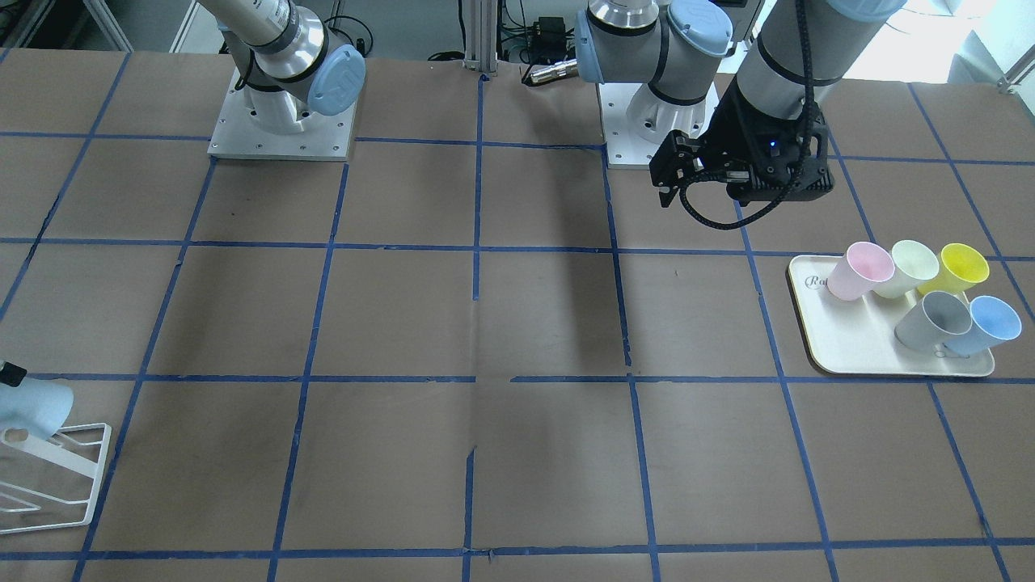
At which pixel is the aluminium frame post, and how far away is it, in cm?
(481, 16), 109.1 cm
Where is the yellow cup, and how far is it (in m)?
(961, 267), 0.933 m
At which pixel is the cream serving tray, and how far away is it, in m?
(855, 337), 0.916 m
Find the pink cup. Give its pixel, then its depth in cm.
(864, 265), 93.3 cm
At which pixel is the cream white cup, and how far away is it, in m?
(914, 263), 0.932 m
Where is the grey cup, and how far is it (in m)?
(939, 317), 0.887 m
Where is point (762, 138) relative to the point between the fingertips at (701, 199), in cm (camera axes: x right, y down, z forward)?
-0.1, -2.4, -16.2
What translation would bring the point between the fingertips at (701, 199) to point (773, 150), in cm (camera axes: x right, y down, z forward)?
0.8, -1.3, -16.5
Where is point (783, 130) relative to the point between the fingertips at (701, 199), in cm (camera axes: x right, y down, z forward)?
1.3, -2.8, -17.0
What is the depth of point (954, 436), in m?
0.842
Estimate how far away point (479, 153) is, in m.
1.083
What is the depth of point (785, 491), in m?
0.793
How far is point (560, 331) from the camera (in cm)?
90.1
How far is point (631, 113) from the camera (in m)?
1.106
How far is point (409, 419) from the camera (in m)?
0.820
